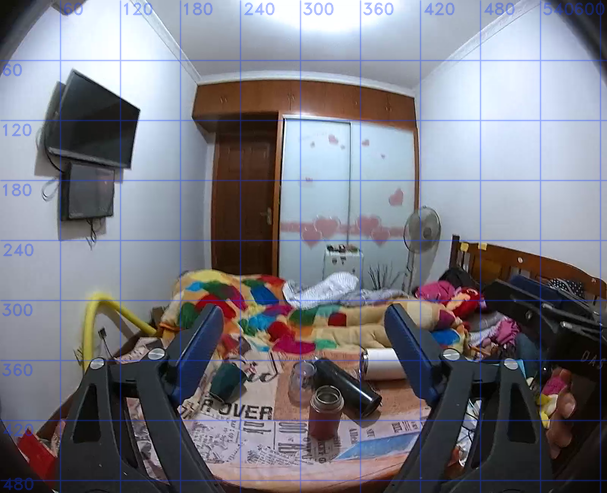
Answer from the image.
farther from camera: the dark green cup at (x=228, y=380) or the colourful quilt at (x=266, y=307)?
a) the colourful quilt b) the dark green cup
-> a
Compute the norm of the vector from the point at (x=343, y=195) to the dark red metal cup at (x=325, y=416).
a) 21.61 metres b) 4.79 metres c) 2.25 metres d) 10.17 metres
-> c
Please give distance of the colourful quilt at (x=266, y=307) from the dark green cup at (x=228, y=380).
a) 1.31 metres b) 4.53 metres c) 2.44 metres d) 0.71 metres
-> d
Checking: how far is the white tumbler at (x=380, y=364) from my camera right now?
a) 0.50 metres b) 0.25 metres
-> a
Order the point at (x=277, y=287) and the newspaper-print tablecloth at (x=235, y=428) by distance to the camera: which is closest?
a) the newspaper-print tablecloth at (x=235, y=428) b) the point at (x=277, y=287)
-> a
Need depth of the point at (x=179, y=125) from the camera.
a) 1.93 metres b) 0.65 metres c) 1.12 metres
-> a
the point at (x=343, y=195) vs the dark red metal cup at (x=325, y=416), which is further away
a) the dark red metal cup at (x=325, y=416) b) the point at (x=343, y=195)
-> b
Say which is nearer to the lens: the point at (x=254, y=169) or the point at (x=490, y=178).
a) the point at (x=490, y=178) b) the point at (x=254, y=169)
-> a
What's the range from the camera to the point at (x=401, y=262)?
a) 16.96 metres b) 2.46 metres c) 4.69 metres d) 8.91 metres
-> b
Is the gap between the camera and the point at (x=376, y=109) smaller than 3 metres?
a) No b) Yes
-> b
